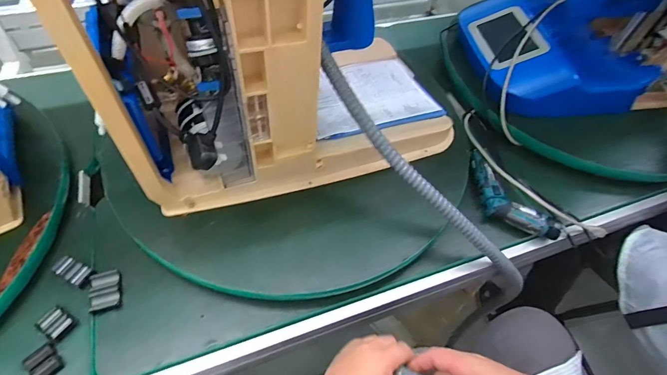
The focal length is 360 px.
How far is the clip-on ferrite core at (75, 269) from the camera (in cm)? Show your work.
Edges: (56, 262), (86, 282)
True size ≈ 5.8 cm
Size in pixels = sqrt((86 - 56)^2 + (282 - 262)^2) = 36 px
Depth = focal length * true size / size in pixels = 360 * 5.8 / 36 = 58.0 cm
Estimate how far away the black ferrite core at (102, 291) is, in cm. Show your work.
Edges: (104, 271), (104, 311)
True size ≈ 6.2 cm
Size in pixels = 311 - 271 = 40 px
Depth = focal length * true size / size in pixels = 360 * 6.2 / 40 = 55.8 cm
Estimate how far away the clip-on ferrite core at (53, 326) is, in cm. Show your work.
Edges: (44, 335), (68, 312)
True size ≈ 5.0 cm
Size in pixels = sqrt((68 - 44)^2 + (335 - 312)^2) = 33 px
Depth = focal length * true size / size in pixels = 360 * 5.0 / 33 = 54.5 cm
